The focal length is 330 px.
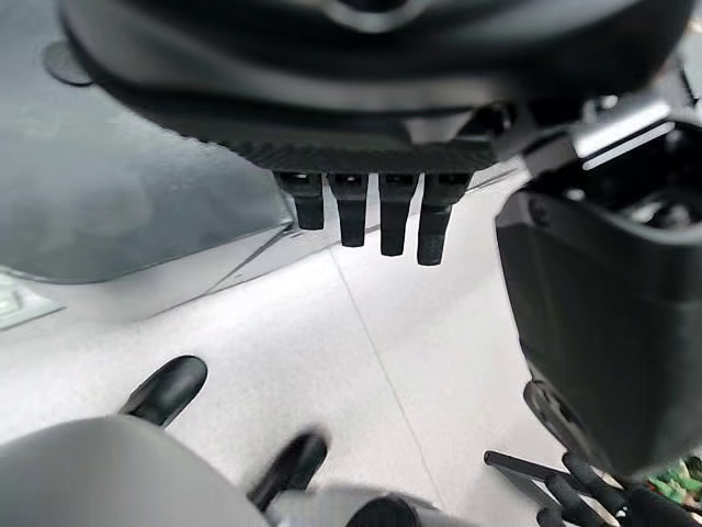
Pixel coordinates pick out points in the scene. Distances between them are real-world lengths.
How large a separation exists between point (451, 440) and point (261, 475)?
44.8 centimetres

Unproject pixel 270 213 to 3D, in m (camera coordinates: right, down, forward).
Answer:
(-0.060, -0.039, 0.208)

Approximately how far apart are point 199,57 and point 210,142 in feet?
0.07

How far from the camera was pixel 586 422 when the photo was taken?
0.07 m

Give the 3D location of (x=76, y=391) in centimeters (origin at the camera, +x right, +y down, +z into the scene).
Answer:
(-41.0, 16.2, 46.8)

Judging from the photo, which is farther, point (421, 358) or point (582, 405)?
point (421, 358)

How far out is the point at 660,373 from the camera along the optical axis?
0.06 m

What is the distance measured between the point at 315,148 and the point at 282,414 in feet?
2.00

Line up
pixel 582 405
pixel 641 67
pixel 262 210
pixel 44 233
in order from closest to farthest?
1. pixel 641 67
2. pixel 582 405
3. pixel 44 233
4. pixel 262 210

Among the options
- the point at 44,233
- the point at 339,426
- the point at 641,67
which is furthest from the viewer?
the point at 339,426

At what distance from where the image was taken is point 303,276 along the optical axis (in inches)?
26.20

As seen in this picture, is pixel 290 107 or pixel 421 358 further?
pixel 421 358

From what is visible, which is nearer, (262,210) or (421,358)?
(262,210)

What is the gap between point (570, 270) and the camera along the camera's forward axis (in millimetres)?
60

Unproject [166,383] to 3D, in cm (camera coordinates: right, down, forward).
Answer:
(-29.0, 15.5, 48.2)

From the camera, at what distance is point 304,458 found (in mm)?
555

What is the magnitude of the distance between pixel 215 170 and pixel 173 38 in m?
0.17

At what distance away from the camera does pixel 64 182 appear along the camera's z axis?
0.15 m

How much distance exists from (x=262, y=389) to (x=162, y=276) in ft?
1.48

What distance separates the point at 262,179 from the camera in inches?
8.24

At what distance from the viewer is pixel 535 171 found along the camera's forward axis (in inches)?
2.38

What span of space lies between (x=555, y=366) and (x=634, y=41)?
0.195 ft

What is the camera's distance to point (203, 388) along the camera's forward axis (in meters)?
0.54
